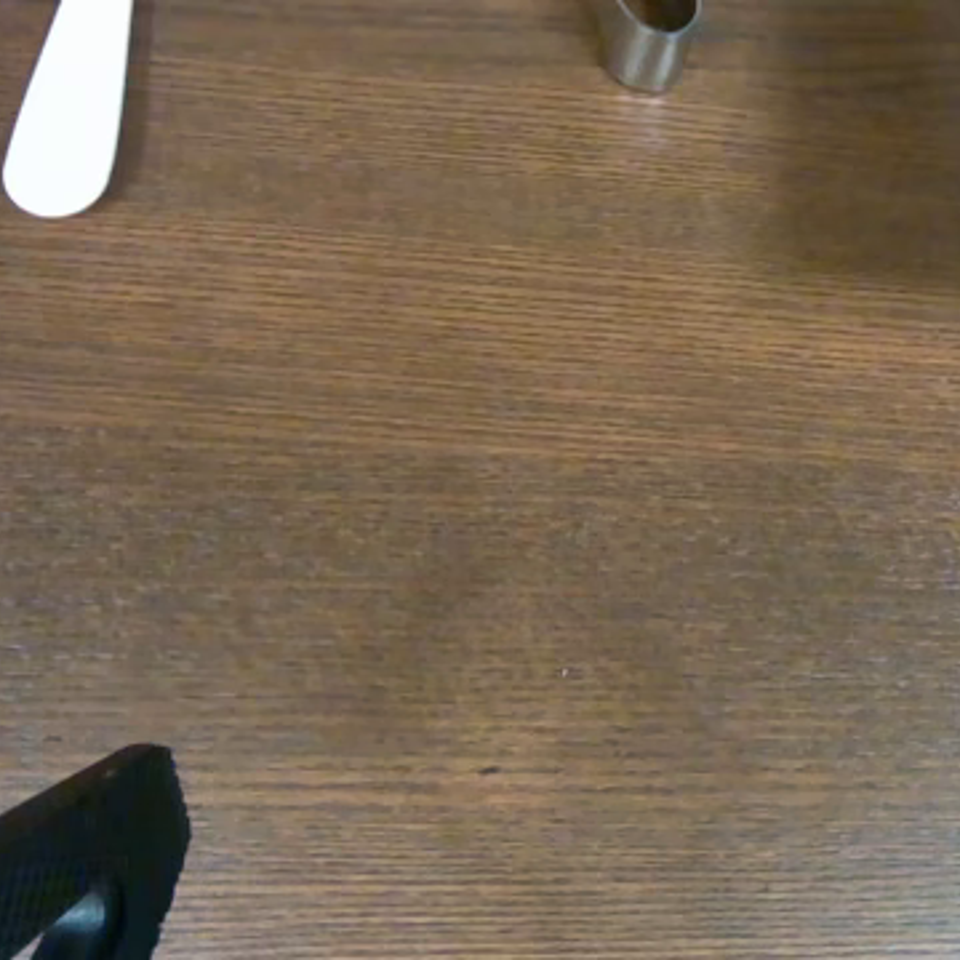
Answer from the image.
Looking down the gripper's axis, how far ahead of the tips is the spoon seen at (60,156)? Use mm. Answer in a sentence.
The approach depth from the fingertips to the spoon seen at (60,156) is about 133 mm.

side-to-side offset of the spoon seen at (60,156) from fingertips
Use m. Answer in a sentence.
The lateral move that lines the hand up with the spoon seen at (60,156) is 0.120 m left.

